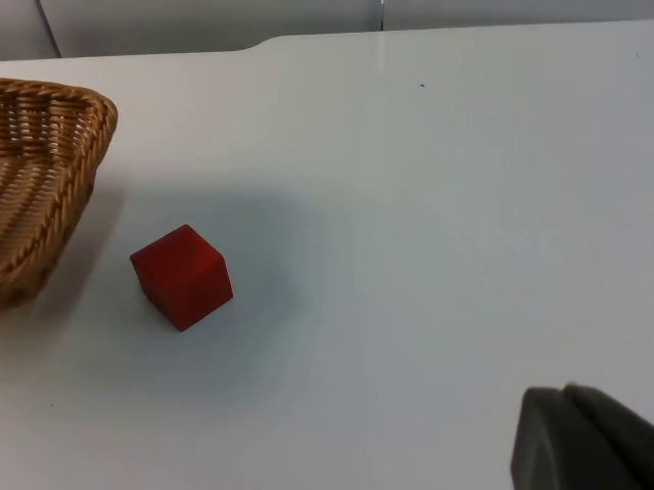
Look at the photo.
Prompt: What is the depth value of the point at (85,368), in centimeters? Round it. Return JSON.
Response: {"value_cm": 45}

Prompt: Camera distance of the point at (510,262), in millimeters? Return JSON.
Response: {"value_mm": 508}

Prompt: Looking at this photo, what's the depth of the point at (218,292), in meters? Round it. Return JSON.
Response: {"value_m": 0.48}

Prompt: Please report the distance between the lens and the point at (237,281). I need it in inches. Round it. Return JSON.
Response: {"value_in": 20}

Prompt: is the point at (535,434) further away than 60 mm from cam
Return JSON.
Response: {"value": true}

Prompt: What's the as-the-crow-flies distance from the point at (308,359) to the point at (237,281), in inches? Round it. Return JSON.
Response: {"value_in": 4}

